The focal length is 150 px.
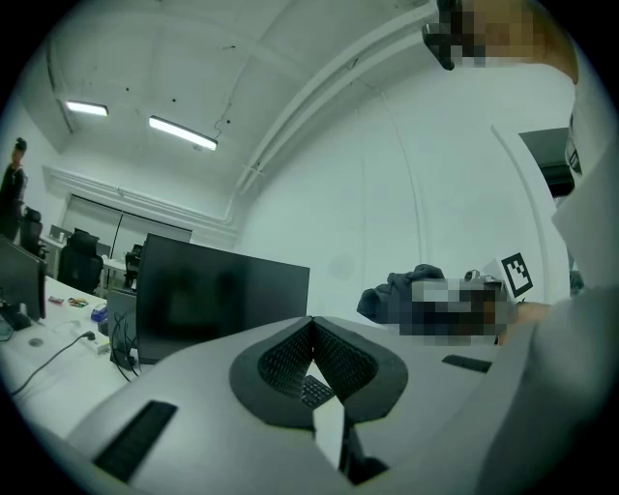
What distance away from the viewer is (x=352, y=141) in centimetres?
105.4

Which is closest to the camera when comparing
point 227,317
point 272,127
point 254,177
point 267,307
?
point 227,317

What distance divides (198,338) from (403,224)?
891 millimetres

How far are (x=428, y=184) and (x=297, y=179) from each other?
4.614 ft

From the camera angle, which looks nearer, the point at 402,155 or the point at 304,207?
the point at 402,155

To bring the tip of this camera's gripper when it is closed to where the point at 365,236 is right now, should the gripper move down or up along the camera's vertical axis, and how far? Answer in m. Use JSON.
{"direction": "up", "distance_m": 0.109}

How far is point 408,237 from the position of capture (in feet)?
1.911

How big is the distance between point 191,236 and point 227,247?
2.839 feet

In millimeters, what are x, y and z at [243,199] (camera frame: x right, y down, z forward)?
(-1572, -1097, 3141)

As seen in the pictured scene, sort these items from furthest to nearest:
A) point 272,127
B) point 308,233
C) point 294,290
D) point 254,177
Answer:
point 254,177
point 272,127
point 308,233
point 294,290

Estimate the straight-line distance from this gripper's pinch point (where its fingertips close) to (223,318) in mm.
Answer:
418

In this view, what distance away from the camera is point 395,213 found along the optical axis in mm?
658

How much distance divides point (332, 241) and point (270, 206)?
148.2 centimetres

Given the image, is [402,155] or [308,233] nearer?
[402,155]

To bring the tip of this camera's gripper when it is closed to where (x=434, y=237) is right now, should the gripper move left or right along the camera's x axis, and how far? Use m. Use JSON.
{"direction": "right", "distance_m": 0.500}

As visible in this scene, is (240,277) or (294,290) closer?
(240,277)

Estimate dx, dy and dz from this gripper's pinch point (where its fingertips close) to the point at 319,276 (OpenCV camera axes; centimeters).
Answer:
(5.2, 15.2, 85.7)

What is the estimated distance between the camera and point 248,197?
10.500ft

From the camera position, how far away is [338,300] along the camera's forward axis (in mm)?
793

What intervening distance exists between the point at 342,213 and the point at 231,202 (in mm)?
2666

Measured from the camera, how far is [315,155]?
1477 millimetres

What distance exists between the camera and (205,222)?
8.884ft

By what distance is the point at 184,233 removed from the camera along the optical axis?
2.669 meters

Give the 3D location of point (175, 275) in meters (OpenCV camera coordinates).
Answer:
(-0.363, 0.077, 0.306)

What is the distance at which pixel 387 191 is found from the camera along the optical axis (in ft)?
2.349

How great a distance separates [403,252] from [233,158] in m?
3.298

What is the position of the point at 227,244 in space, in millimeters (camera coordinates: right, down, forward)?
(-1927, -57, 3129)
